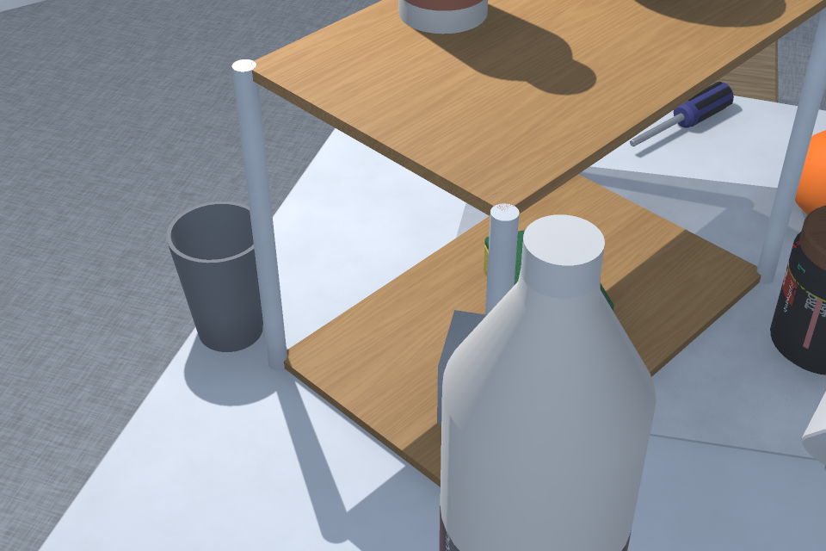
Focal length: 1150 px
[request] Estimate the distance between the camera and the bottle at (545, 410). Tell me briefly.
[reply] Estimated at 43.7 centimetres.
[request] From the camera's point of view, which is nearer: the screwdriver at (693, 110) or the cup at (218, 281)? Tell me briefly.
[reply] I'd say the cup.
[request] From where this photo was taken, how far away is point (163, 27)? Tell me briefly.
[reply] Estimated at 308.9 centimetres.
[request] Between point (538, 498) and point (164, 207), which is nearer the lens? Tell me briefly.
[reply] Pretty sure it's point (538, 498).
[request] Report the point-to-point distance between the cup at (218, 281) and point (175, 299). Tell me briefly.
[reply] About 152.9 centimetres, straight-line.
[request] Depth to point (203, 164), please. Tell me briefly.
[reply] It's 260.8 centimetres away.
